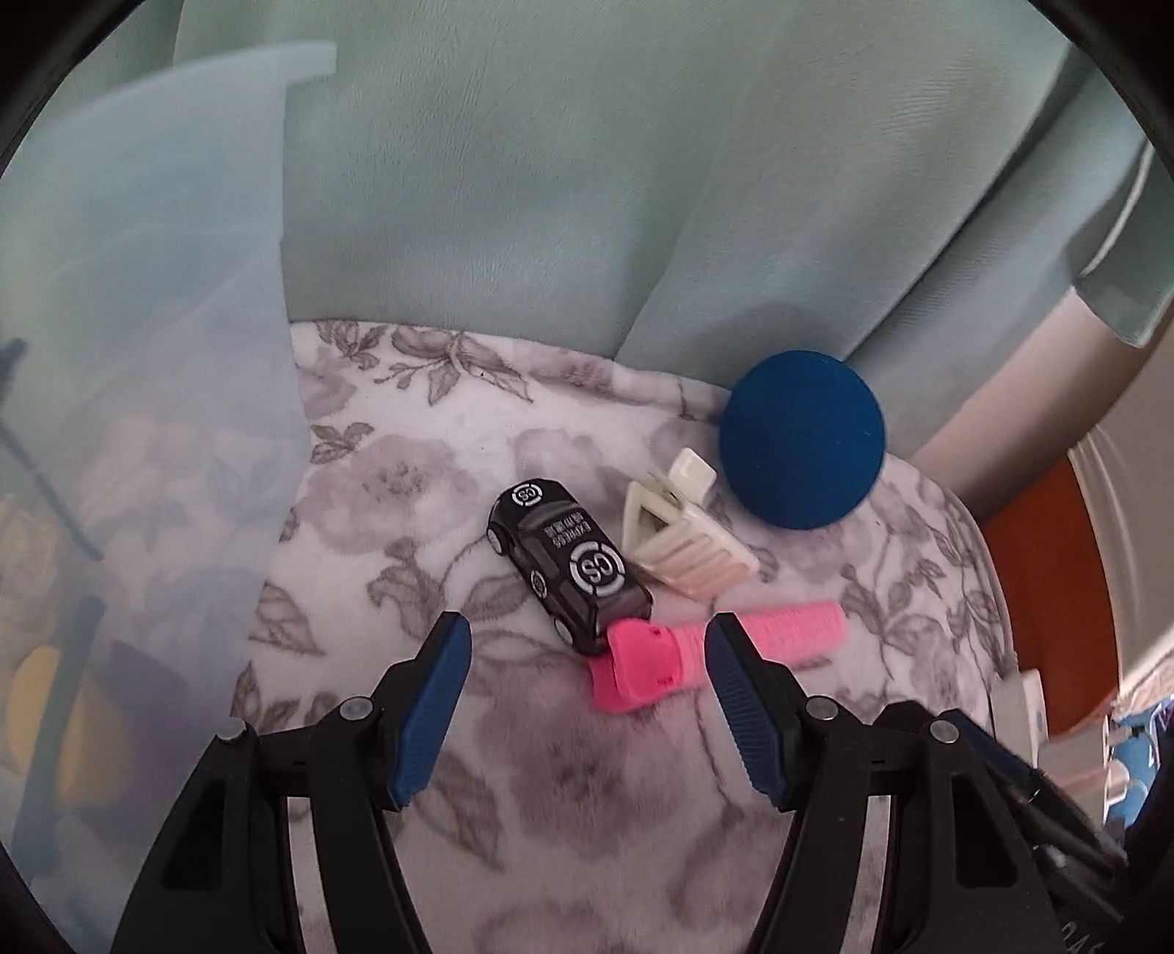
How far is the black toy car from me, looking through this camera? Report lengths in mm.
147 mm
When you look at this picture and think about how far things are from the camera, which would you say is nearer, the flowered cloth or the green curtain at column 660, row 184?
the flowered cloth
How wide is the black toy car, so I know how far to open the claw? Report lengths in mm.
33 mm
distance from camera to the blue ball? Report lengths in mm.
171 mm
